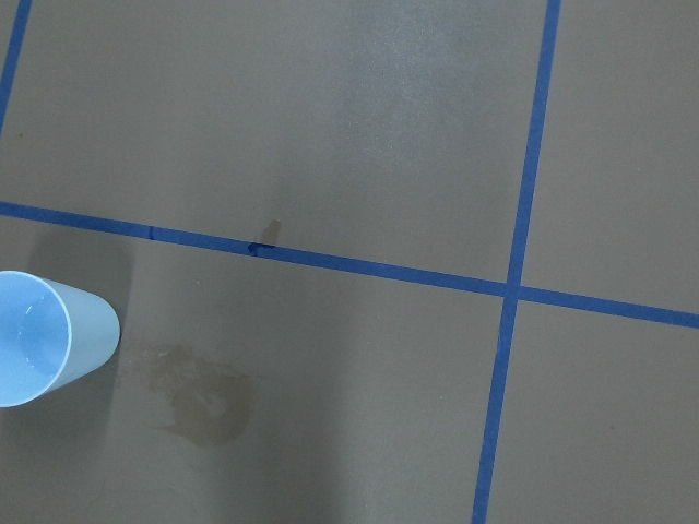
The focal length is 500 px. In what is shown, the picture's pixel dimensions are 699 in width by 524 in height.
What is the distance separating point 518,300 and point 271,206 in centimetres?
19.1

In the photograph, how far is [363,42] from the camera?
377 mm

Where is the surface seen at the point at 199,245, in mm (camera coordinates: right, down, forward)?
(-110, -11, 370)

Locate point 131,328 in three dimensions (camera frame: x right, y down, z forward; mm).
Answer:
(-159, 50, 368)

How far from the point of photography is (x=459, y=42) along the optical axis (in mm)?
375

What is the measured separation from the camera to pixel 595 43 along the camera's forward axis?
373mm

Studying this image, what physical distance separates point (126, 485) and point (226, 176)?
0.234 meters

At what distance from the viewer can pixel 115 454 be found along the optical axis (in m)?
0.361

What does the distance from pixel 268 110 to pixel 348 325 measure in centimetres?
17.0

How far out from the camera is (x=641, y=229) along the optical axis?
363mm

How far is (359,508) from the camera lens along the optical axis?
35.5 cm

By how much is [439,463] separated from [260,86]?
30.3 centimetres

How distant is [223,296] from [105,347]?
3.34 inches

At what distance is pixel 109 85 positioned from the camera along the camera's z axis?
1.243 feet

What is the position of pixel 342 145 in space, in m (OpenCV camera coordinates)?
(-0.005, -0.085, 0.372)

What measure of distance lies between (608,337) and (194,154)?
32.8 centimetres

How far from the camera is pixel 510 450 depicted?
1.165 ft

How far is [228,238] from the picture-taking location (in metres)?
0.369
